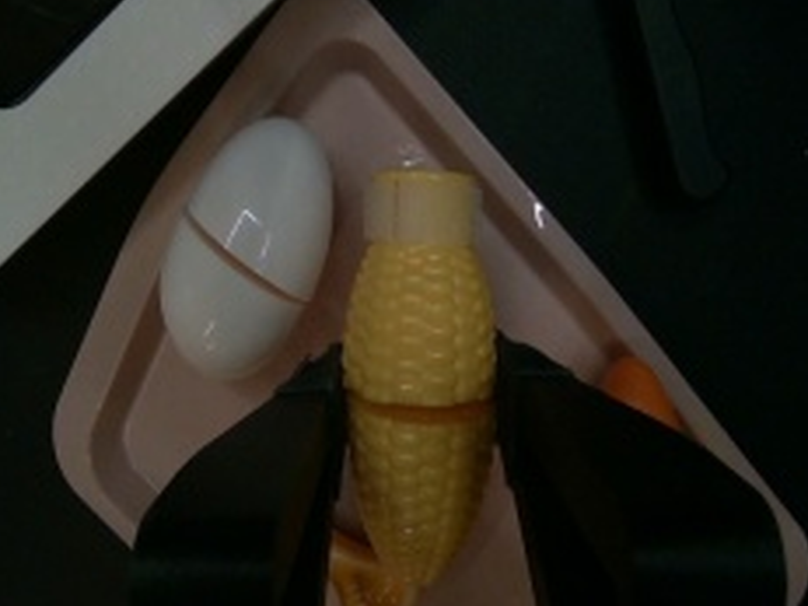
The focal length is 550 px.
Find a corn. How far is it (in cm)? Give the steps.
Location: (417, 464)
Endpoints: (348, 378), (491, 378)
Size in pixels = 491 − 348 = 143 px
Physical size ≈ 3.3 cm
Distance = focal length × physical size / size in pixels = 550 × 3.3 / 143 = 12.7 cm
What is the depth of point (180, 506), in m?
0.076
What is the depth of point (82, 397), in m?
0.175
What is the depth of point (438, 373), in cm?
11.9
